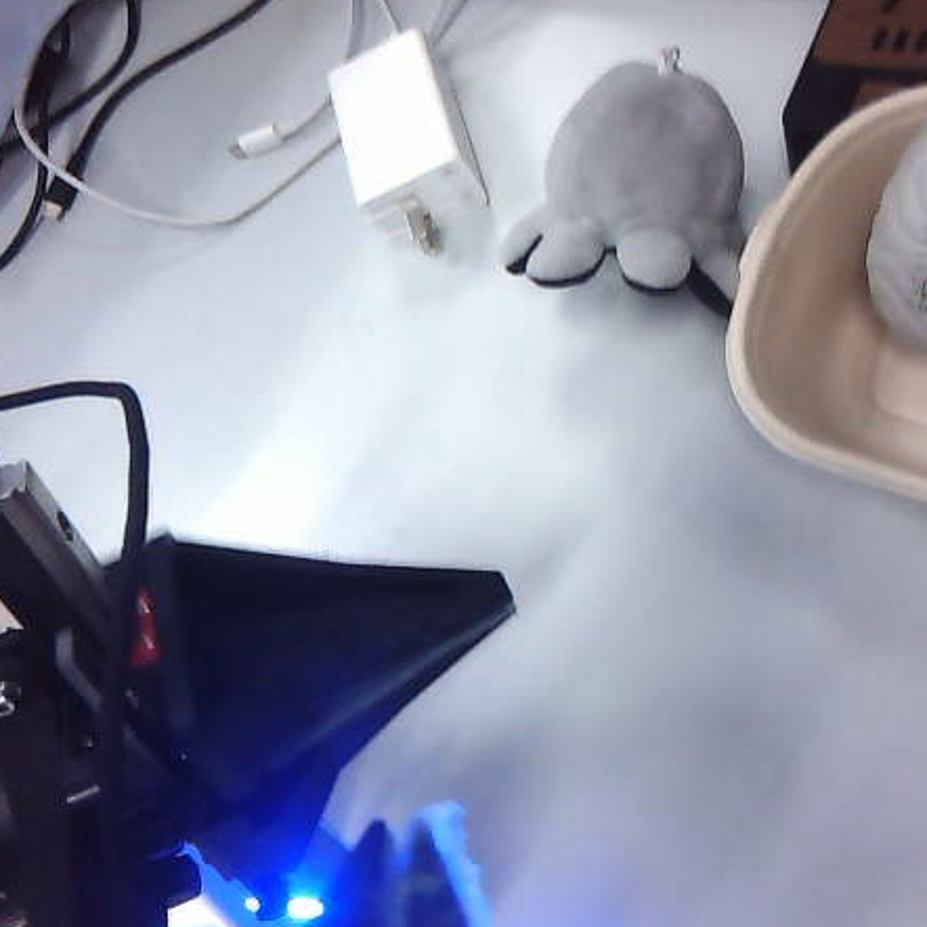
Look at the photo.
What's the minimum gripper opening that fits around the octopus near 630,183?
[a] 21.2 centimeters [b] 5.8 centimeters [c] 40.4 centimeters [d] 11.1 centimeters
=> b
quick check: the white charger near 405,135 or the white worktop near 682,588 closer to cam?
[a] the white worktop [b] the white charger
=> a
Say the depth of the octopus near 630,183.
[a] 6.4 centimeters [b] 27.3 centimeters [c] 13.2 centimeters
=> b
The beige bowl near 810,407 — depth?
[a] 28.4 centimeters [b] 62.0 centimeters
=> a
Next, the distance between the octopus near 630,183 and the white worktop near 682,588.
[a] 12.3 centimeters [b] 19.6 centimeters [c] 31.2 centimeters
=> a
